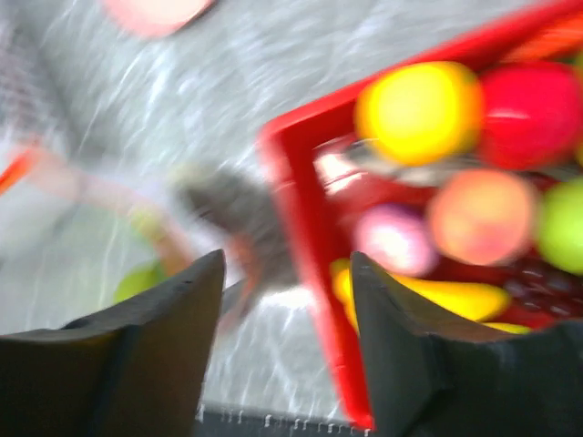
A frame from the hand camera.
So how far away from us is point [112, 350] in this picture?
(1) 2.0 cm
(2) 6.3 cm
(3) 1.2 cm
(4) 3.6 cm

2

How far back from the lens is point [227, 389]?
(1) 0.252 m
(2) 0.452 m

2

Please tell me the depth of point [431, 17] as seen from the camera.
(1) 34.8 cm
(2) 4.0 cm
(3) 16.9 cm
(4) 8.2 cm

1

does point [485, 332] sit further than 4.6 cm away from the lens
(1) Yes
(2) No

1

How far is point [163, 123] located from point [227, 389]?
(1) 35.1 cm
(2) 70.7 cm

1

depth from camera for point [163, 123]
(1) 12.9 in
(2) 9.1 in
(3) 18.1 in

3

